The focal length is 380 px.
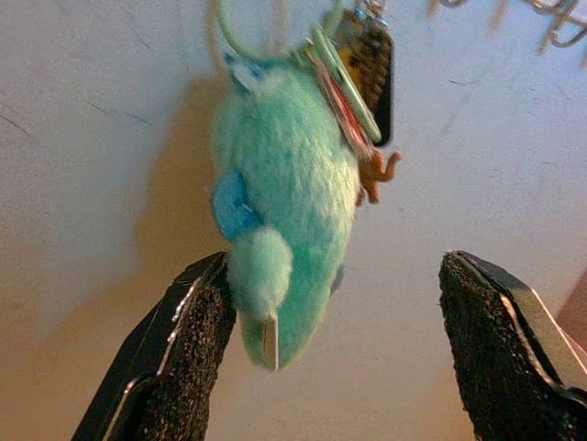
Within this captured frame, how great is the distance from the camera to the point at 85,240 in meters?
0.133

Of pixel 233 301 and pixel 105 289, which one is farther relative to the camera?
pixel 105 289

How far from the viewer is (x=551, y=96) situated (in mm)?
219

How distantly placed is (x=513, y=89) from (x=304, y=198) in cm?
16.7

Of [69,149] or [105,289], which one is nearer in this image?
[69,149]

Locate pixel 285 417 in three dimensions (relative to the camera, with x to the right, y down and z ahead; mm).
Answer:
(-7, 132, 248)

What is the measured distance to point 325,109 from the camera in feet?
0.334

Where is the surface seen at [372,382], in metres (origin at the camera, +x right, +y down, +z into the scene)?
(0.057, 0.123, 0.280)

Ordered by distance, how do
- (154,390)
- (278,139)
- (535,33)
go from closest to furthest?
(154,390), (278,139), (535,33)

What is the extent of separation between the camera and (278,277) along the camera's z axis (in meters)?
0.091

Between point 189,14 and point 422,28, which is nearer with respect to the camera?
point 189,14

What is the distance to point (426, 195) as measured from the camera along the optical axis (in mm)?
208

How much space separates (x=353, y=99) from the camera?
10.6cm

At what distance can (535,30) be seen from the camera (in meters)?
0.186

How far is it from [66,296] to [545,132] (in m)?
0.273

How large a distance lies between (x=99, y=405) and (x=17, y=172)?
8.5 centimetres

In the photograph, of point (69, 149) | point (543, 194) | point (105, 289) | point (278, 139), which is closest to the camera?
point (278, 139)

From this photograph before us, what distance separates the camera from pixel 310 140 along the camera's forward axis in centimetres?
9.8

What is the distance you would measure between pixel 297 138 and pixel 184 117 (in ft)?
0.172

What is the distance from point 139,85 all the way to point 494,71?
6.58 inches

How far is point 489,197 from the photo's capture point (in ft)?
0.781

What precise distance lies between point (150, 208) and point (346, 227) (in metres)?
0.075

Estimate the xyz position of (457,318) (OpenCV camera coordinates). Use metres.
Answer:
(0.040, 0.025, 0.093)
